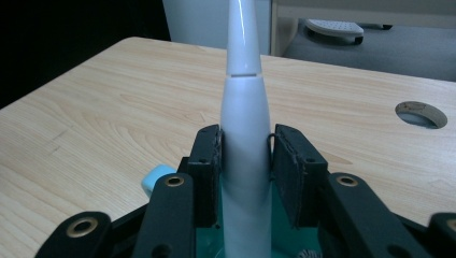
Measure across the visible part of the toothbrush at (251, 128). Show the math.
Physical size ≈ 2.1 cm
Edges: (221, 128), (270, 128)
Size in pixels = 270 - 221 = 49 px
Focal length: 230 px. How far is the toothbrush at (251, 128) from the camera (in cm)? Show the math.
Depth = focal length · physical size / size in pixels = 230 · 2.1 / 49 = 9.9 cm
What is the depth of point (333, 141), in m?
0.254
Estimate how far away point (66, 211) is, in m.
0.222
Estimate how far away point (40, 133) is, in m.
0.311
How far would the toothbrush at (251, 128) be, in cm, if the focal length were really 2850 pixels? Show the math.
Depth = focal length · physical size / size in pixels = 2850 · 2.1 / 49 = 122.1 cm
